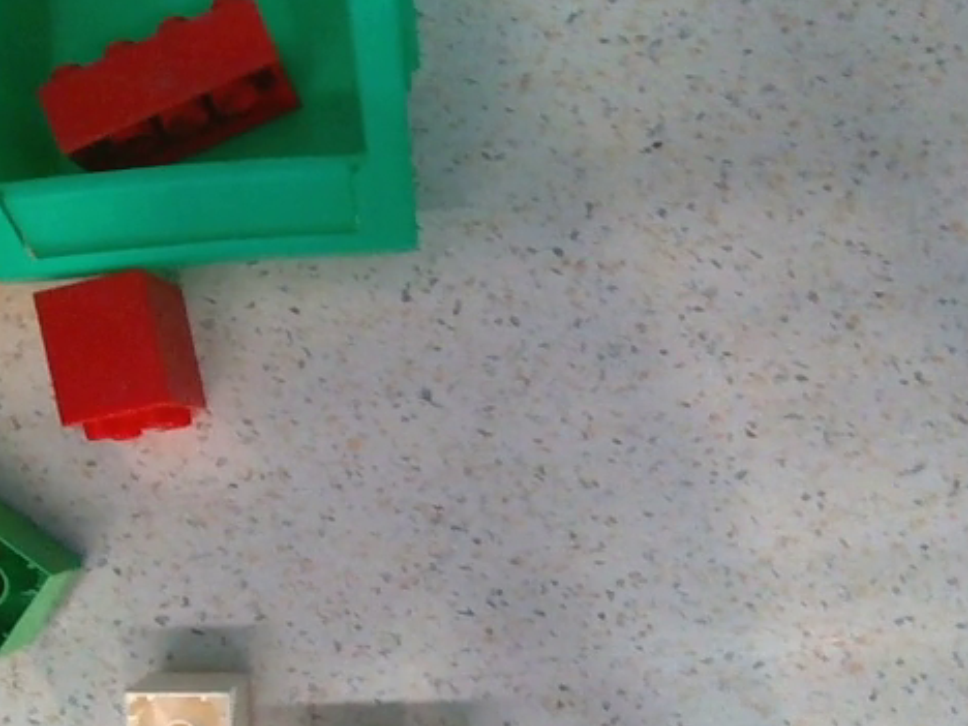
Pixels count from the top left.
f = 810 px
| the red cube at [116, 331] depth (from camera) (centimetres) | 22.2 |
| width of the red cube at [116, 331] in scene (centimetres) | 4.0 |
